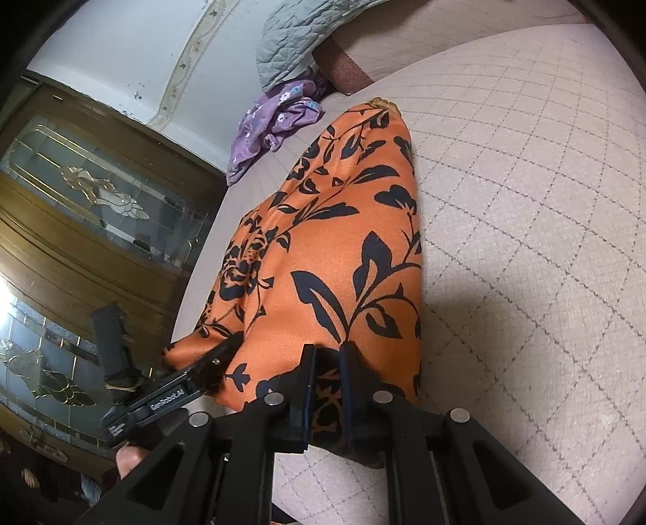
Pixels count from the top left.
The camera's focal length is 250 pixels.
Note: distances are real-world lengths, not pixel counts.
A straight line from the spot at (x=414, y=332) to the spot at (x=444, y=250) would be 6.4 cm long.
Along the camera's viewing axis, the spot at (x=239, y=116) is 86.2 cm out.
Measured from the camera, the spot at (x=241, y=114) is 85.1 cm away.
The distance from the camera to the spot at (x=444, y=250) comes out to 14.6 cm.
The depth of the spot at (x=334, y=442) is 10.3 cm.
Going straight from the spot at (x=388, y=313) to the spot at (x=239, y=116) covers 113.9 cm.
In this image, the depth of the spot at (x=388, y=313) is roughly 11.6 cm.
Measured from the camera, the spot at (x=414, y=332) is 11.5 cm away.
